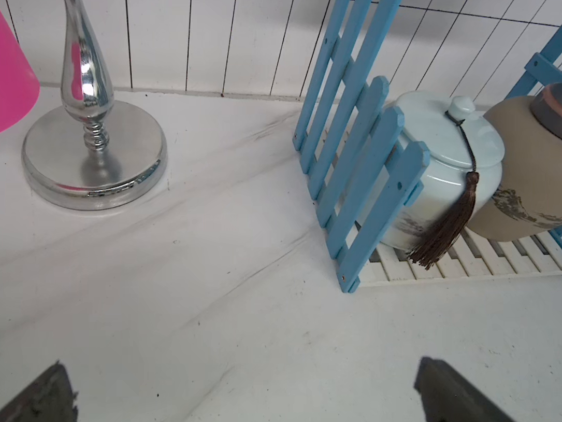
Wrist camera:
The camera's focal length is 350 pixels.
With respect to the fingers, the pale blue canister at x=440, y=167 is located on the right.
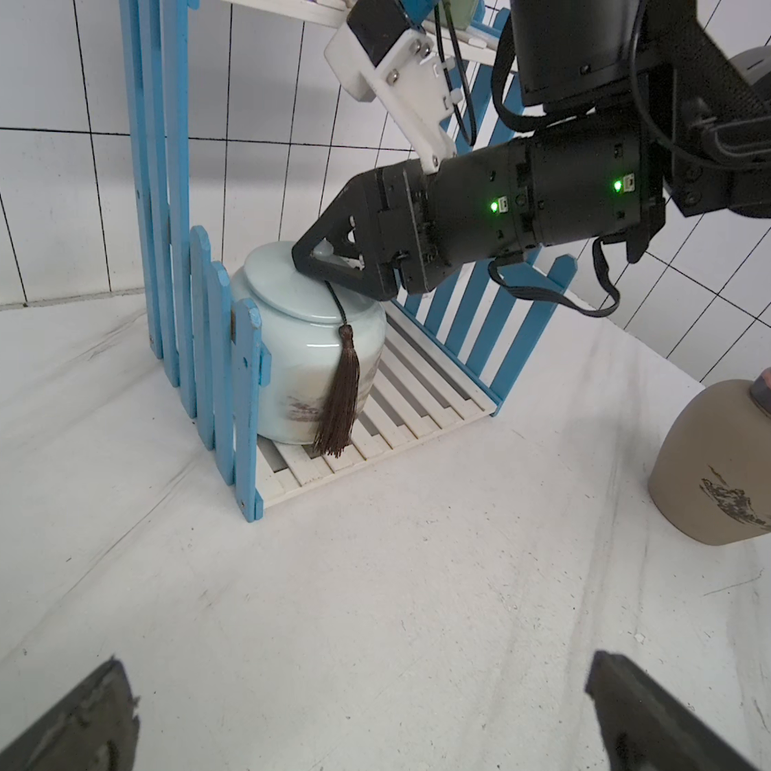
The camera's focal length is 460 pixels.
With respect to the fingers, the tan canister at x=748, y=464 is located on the right.
